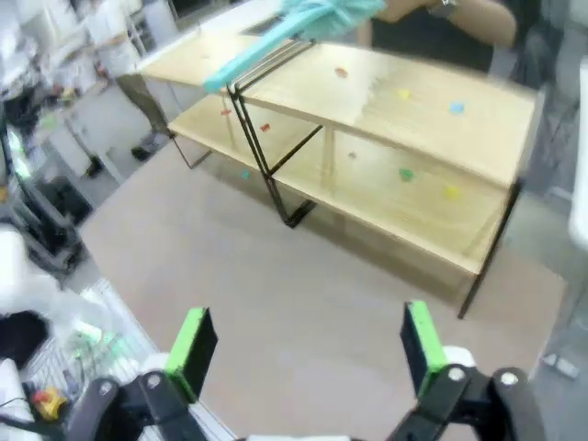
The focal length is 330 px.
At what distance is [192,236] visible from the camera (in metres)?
0.792

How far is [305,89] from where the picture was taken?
438 millimetres

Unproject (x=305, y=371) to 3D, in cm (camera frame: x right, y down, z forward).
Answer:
(2.1, 25.5, 54.3)

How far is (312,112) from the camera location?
39.9 centimetres

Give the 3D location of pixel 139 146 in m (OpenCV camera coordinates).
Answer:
(-1.406, -0.730, 2.741)

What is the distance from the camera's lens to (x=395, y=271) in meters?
0.612

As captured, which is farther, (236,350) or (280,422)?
(236,350)

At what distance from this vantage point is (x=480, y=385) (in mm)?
82

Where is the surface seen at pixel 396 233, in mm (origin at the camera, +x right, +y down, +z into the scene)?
(154, 11, 477)

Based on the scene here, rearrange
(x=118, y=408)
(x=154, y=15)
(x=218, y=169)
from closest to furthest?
(x=118, y=408), (x=218, y=169), (x=154, y=15)

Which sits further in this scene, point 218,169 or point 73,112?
point 73,112

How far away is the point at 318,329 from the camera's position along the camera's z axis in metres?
0.585

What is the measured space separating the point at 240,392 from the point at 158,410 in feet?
1.756

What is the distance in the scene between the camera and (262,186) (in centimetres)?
83.5

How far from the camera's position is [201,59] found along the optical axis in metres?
0.607

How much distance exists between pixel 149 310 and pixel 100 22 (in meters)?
1.951

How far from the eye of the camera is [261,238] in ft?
2.421

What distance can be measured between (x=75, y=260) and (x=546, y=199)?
126.28 inches

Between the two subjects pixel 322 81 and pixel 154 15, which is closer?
pixel 322 81

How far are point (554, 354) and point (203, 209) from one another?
1.397 meters

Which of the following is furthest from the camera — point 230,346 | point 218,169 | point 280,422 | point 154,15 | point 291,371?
point 154,15

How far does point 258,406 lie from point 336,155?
0.480m

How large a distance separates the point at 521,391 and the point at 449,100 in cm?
37.7
